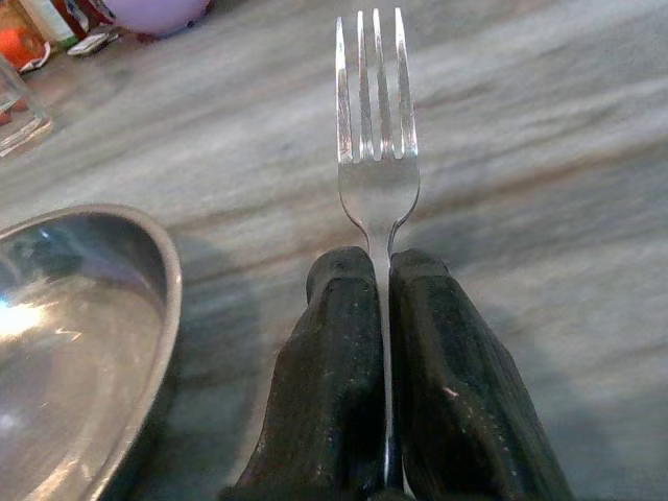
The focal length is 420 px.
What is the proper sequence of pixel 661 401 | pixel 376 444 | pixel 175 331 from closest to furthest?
pixel 376 444 → pixel 661 401 → pixel 175 331

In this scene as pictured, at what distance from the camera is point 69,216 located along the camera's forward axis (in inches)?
6.01

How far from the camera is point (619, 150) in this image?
0.137 m

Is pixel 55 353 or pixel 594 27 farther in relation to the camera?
pixel 594 27

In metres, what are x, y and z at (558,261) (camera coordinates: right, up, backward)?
(0.063, -0.005, -0.116)

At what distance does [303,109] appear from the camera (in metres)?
0.220

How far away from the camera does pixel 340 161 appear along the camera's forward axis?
0.133 metres

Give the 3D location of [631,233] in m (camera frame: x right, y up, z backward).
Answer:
(0.083, 0.003, -0.116)

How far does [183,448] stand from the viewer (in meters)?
0.110

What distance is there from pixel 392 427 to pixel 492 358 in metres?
0.020

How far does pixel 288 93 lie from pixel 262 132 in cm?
3.8

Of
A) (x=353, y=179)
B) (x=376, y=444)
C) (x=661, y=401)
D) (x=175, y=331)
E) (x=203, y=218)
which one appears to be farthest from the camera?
(x=203, y=218)

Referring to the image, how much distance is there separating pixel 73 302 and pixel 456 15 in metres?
0.244

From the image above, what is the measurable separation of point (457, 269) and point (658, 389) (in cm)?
5.3

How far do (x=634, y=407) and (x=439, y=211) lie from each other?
0.245ft

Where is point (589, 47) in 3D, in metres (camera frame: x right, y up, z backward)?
(0.111, 0.085, -0.181)

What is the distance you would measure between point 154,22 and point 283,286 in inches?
15.06

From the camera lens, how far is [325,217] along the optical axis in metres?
0.155

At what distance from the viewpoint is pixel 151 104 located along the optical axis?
0.292 meters

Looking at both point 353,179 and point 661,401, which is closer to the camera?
point 661,401

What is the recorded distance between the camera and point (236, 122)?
0.232 meters

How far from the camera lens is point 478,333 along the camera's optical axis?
0.067 meters

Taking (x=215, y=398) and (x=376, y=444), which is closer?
(x=376, y=444)
